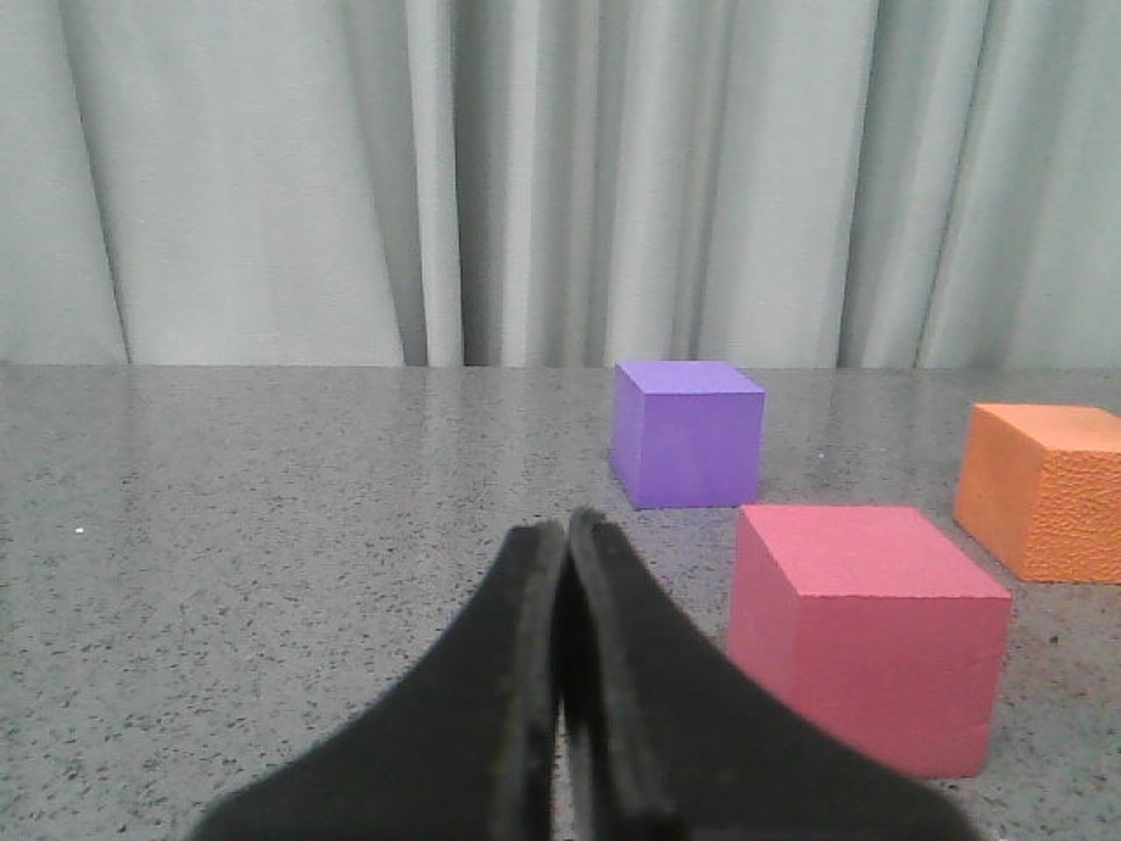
Looking from the camera, should the label 'the orange cube located at (1041, 465) is on the left of the purple cube located at (687, 438)' be rejected?
yes
Is the horizontal gap from the orange cube located at (1041, 465) to the left edge bigger than half the image width?
yes
